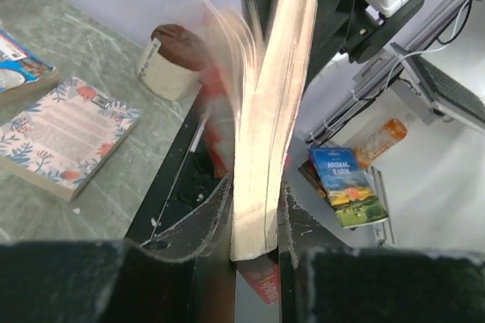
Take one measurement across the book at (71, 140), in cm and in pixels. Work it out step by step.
Actual size ≈ 13.6 cm
Endpoints: (29, 106), (101, 165)
Size in pixels = √((101 - 29)² + (165 - 106)²) = 93 px
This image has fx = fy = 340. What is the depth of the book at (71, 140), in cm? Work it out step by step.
Distance = focal length × actual size / size in pixels = 340 × 13.6 / 93 = 49.7 cm
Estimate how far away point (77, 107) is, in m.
0.536
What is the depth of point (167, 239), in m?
0.076
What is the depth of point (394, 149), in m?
1.020
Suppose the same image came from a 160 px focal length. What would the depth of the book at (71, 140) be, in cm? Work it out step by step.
Distance = focal length × actual size / size in pixels = 160 × 13.6 / 93 = 23.4 cm
